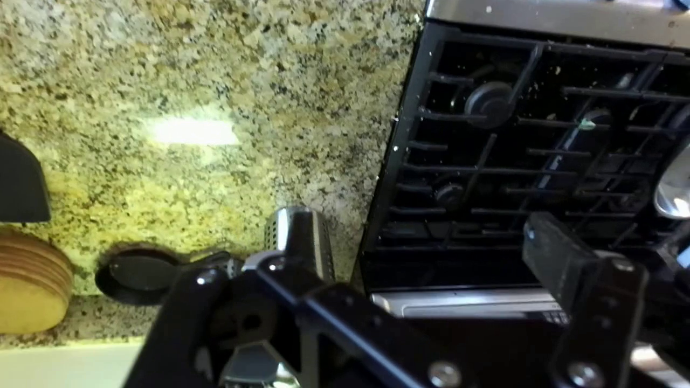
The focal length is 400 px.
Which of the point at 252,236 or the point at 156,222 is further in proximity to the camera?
the point at 252,236

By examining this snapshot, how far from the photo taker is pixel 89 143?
576 mm

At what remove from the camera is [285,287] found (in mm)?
106

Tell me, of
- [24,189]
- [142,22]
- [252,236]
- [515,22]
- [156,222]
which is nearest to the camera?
[142,22]

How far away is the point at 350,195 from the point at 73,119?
43.8 centimetres

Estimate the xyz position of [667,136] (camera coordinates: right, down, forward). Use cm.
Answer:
(58.3, -10.7, 72.2)

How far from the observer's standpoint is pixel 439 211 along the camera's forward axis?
772 mm

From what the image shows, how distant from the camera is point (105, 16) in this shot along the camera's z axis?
480 millimetres

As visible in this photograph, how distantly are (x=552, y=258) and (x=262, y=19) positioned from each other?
0.48 metres

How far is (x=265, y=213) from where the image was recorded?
0.72 meters

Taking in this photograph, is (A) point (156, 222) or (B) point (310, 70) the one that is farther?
(A) point (156, 222)

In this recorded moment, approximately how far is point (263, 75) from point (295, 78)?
4.4 cm

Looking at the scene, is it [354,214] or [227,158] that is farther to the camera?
[354,214]

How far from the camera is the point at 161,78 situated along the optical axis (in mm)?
535

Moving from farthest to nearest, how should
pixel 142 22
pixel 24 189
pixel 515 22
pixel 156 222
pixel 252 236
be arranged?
1. pixel 252 236
2. pixel 156 222
3. pixel 24 189
4. pixel 515 22
5. pixel 142 22

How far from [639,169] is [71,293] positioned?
45.33 inches

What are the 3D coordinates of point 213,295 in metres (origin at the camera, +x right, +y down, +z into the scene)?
(-0.034, 0.026, 0.101)

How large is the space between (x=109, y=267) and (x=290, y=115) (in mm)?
465

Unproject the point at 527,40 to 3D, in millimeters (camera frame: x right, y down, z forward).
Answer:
(252, -217, 555)

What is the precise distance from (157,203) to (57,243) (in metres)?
0.20

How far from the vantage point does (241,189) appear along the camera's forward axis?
2.226ft

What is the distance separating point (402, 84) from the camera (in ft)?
1.95

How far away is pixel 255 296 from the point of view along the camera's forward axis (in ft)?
0.37
